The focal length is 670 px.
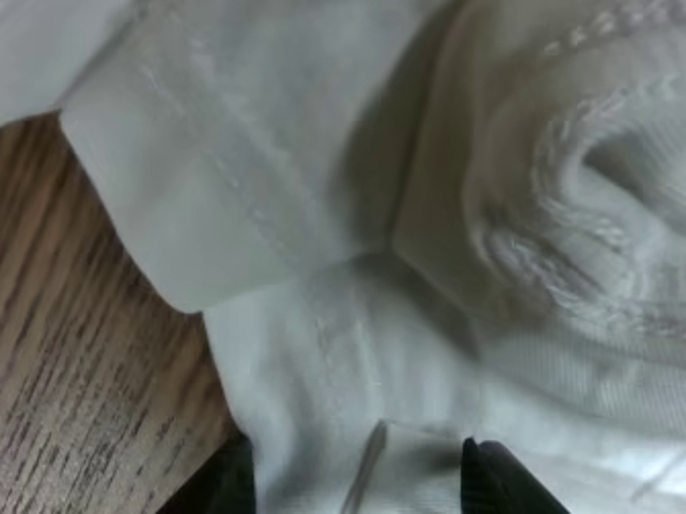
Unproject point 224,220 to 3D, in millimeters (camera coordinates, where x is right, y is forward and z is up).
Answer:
(-13, 72, 4)

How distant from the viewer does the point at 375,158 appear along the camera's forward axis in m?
0.07

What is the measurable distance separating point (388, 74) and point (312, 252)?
0.02m

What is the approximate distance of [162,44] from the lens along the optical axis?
64 mm

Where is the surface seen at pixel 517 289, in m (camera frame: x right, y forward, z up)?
(0.017, 0.064, -0.003)

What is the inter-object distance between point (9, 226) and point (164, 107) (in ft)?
0.11

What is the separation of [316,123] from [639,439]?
0.224 feet

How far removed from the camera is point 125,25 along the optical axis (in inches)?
2.62

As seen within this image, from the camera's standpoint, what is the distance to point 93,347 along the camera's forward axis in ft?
0.30

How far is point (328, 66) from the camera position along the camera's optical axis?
0.06 meters

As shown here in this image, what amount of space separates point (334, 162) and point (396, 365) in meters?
0.03

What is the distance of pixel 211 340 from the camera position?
0.09m

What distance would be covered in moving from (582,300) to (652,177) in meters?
0.01

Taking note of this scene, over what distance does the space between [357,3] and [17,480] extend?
0.08 m

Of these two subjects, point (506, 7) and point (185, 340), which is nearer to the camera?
point (506, 7)

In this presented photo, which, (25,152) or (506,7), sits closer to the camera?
(506,7)

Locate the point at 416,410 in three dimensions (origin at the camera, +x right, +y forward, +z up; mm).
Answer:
(10, 94, -21)

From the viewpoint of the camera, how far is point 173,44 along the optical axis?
0.06 metres

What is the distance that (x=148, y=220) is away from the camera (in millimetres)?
72

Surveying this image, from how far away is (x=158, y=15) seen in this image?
0.06 metres
